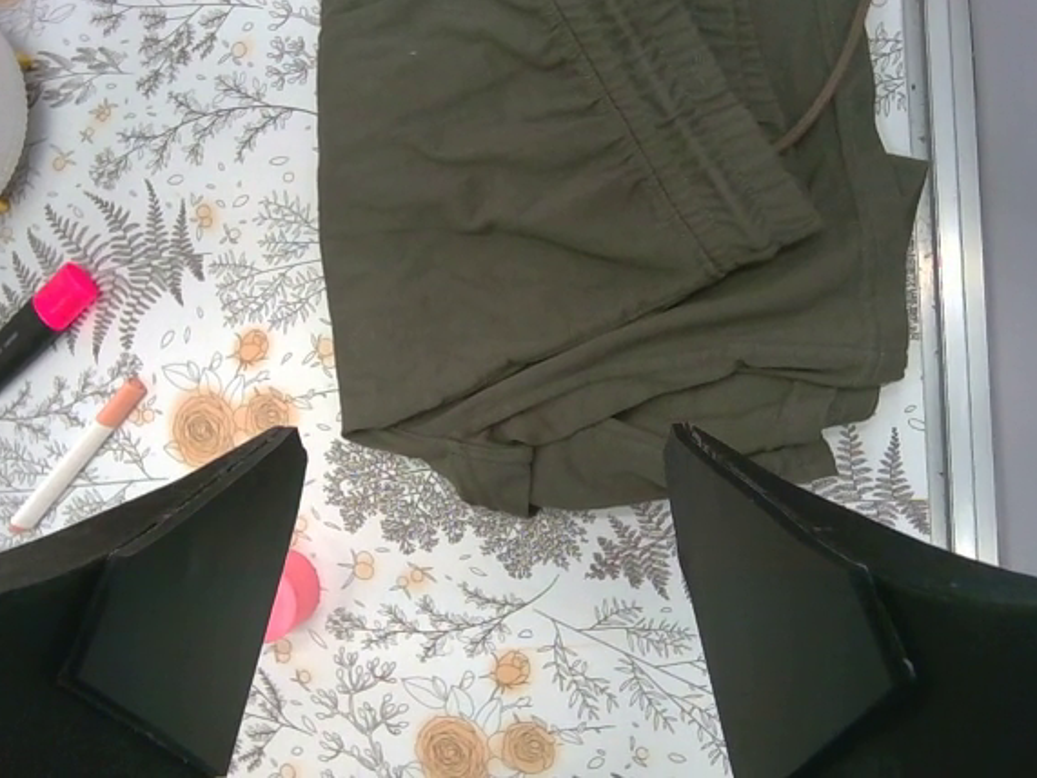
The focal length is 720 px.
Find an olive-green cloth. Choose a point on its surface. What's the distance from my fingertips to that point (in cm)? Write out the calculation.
Where the fingertips would meet: pixel (482, 441), depth ≈ 14.9 cm
Olive-green cloth: pixel (580, 259), depth ≈ 33.4 cm
Ahead = object depth − fingertip depth = 33.4 − 14.9 = 18.5 cm
Right of the fingertips ≈ 4.4 cm
Down from the fingertips ≈ -6.1 cm
Straight-line distance = √(ahead² + right² + down²) = √(18.5² + 4.4² + (-6.1)²) = 20.0 cm
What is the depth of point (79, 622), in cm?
6.9
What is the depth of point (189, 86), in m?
0.409
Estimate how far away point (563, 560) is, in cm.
35.6
